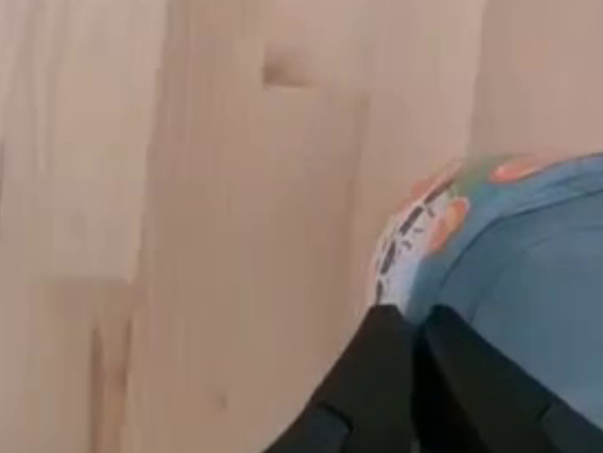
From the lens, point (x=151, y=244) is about 32.8 cm away.
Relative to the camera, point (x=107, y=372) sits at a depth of 33.3 cm.
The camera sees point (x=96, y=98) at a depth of 32.7 cm.
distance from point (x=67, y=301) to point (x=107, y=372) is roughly 3.7 cm
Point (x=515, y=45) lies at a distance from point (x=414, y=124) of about 5.7 cm.
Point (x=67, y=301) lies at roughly 33.2 cm from the camera.
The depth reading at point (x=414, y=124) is 31.7 cm.
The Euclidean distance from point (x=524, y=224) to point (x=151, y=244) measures 23.3 cm.
